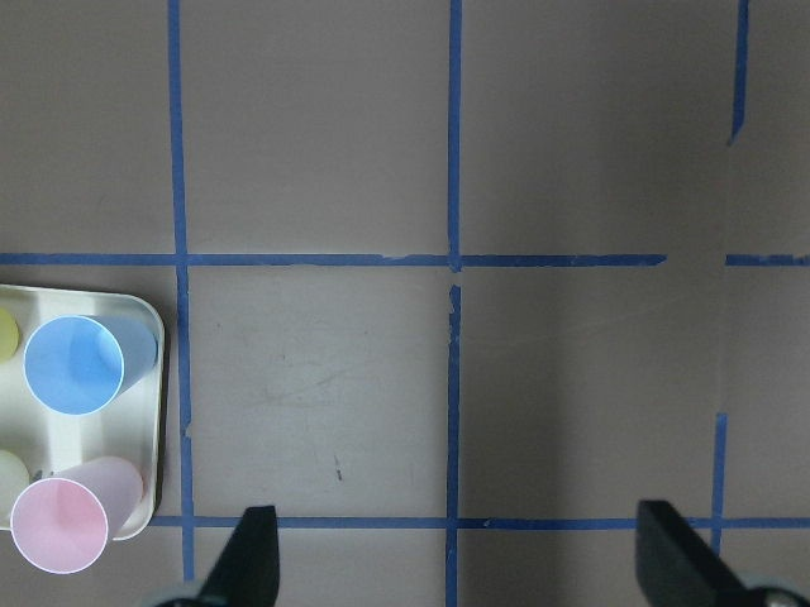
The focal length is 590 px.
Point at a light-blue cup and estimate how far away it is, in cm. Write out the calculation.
Pixel: (82, 359)
Endpoints: (90, 316), (90, 412)
Size in the image = 412 - 316 = 96 px
True size ≈ 8.1 cm
Depth = focal length * true size / size in the image = 590 * 8.1 / 96 = 49.8 cm
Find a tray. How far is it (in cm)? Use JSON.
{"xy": [52, 441], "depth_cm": 53.0}
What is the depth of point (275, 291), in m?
0.52
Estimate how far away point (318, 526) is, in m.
0.54
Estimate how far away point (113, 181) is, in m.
0.51
